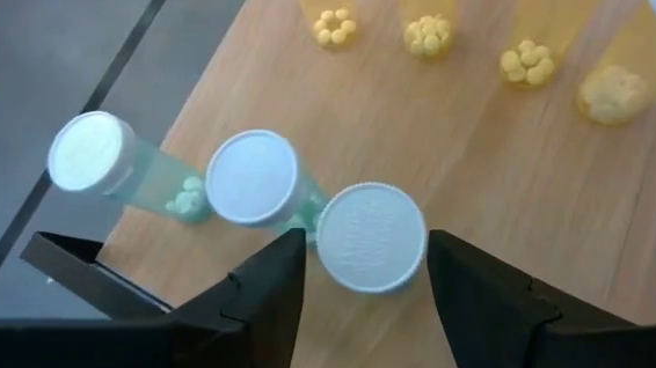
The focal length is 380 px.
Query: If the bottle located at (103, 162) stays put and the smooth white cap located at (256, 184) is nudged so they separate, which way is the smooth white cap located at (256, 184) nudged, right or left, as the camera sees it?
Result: right
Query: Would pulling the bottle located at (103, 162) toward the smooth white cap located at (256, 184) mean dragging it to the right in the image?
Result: yes
